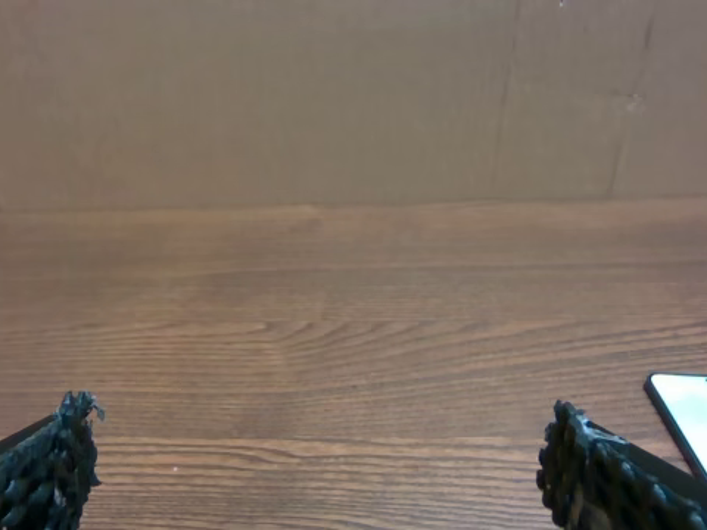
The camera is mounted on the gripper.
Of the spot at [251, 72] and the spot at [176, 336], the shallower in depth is the spot at [176, 336].
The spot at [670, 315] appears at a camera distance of 40.5 centimetres.
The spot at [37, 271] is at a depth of 48.8 centimetres.
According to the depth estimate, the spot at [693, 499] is 6.4 centimetres from the camera.
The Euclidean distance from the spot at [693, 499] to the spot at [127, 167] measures 65.1 centimetres.
